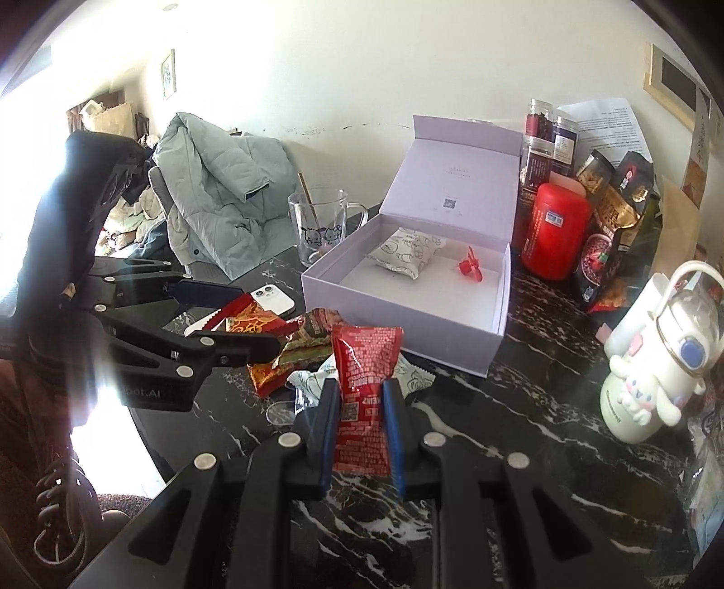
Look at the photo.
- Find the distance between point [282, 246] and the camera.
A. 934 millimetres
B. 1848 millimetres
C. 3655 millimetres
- A.
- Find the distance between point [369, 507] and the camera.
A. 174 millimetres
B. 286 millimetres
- A.
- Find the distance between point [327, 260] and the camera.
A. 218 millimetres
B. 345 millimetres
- B.
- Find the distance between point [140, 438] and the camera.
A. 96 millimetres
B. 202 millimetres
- B.
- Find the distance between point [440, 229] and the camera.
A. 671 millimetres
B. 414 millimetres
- B.
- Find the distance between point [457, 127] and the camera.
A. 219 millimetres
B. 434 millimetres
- B.
